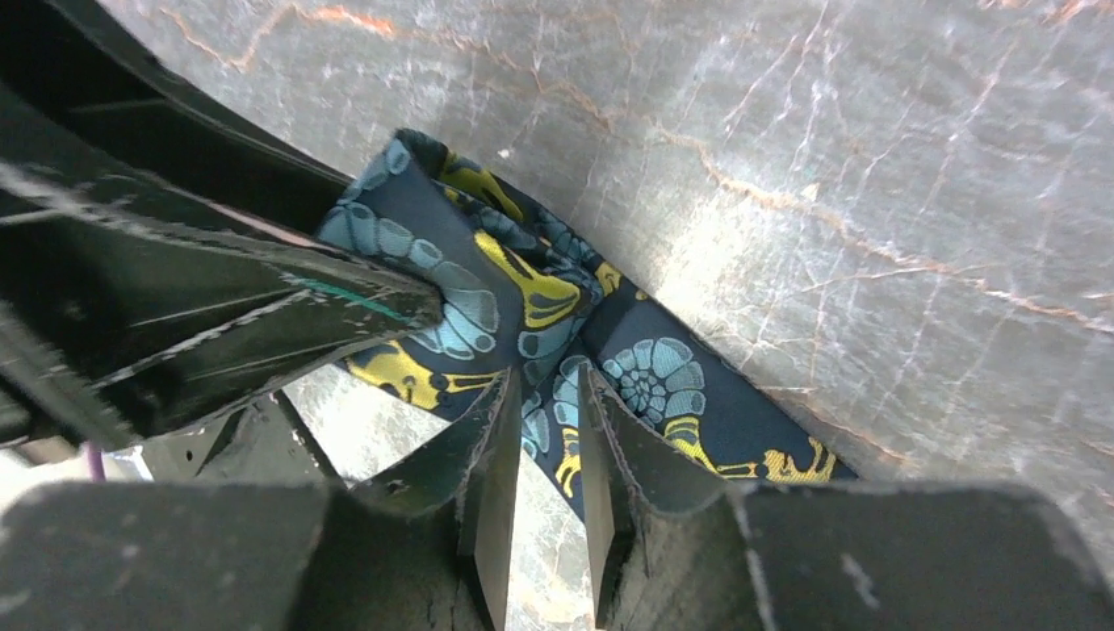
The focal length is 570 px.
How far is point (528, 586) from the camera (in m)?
0.208
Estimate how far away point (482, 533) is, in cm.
7.2
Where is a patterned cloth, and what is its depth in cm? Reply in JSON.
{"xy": [547, 312], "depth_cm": 16.1}
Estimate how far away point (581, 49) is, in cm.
19.3
